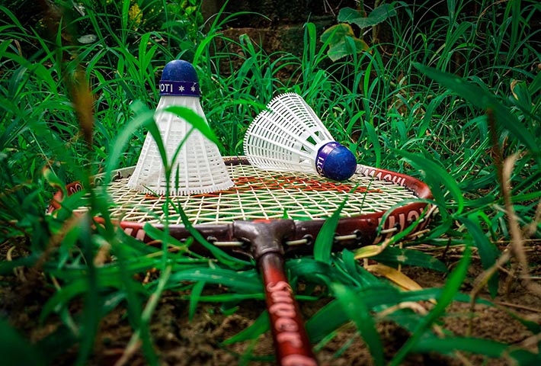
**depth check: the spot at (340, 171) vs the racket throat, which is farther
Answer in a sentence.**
Of the pair the spot at (340, 171) and the racket throat, the one farther out is the spot at (340, 171).

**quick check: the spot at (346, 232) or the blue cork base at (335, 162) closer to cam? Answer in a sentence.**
Weighing the spot at (346, 232) against the blue cork base at (335, 162) for camera distance, the nearer is the spot at (346, 232).

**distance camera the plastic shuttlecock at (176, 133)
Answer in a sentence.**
The plastic shuttlecock at (176, 133) is at a depth of 0.376 m.

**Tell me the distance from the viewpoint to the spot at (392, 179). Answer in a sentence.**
Measured from the camera, the spot at (392, 179) is 0.399 m away.

